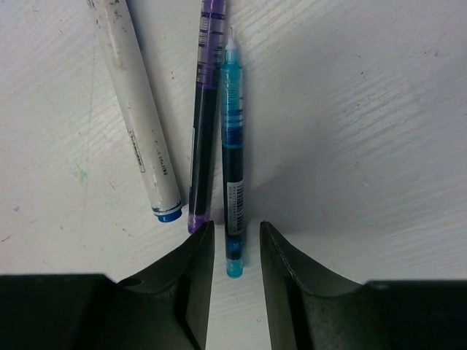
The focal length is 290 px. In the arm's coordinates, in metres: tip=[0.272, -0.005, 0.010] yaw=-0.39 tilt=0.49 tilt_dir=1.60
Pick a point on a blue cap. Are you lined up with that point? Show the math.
Blue cap: at (234, 265)
Going straight down, the gripper lands at: (236, 213)
Offset right in the image ~ 0.001 m
Offset up in the image ~ -0.028 m
Image right, in the arm's axes = (cos(yaw), sin(yaw)) = (cos(-0.39), sin(-0.39)) = (0.925, -0.380)
Image up, in the arm's axes = (-sin(yaw), cos(yaw)) = (0.380, 0.925)
Move = offset right * image right + offset up * image up = 0.001 * (0.925, -0.380) + (-0.028) * (0.380, 0.925) = (-0.010, -0.026) m
Target = tip + move = (0.272, -0.005) + (-0.010, -0.026) = (0.262, -0.031) m
Length of the move = sqrt((-0.010)**2 + (-0.026)**2) = 0.028 m
Lined up (within 0.02 m)? 0.028 >= 0.02, so no
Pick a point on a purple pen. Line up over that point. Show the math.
Purple pen: at (209, 45)
Going straight down, the gripper lands at: (236, 213)
Offset right in the image ~ -0.009 m
Offset up in the image ~ 0.081 m
Image right, in the arm's axes = (cos(yaw), sin(yaw)) = (cos(-0.39), sin(-0.39)) = (0.925, -0.380)
Image up, in the arm's axes = (-sin(yaw), cos(yaw)) = (0.380, 0.925)
Move = offset right * image right + offset up * image up = -0.009 * (0.925, -0.380) + 0.081 * (0.380, 0.925) = (0.022, 0.078) m
Target = tip + move = (0.272, -0.005) + (0.022, 0.078) = (0.294, 0.073) m
Length of the move = sqrt(0.022**2 + 0.078**2) = 0.081 m
Lined up already (within 0.02 m)? 0.081 >= 0.02, so no
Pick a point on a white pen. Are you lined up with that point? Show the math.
White pen: at (112, 20)
Going straight down, the gripper lands at: (236, 213)
Offset right in the image ~ -0.048 m
Offset up in the image ~ 0.090 m
Image right, in the arm's axes = (cos(yaw), sin(yaw)) = (cos(-0.39), sin(-0.39)) = (0.925, -0.380)
Image up, in the arm's axes = (-sin(yaw), cos(yaw)) = (0.380, 0.925)
Move = offset right * image right + offset up * image up = -0.048 * (0.925, -0.380) + 0.090 * (0.380, 0.925) = (-0.010, 0.101) m
Target = tip + move = (0.272, -0.005) + (-0.010, 0.101) = (0.262, 0.096) m
Length of the move = sqrt((-0.010)**2 + 0.101**2) = 0.101 m
Lined up (within 0.02 m)? 0.101 >= 0.02, so no
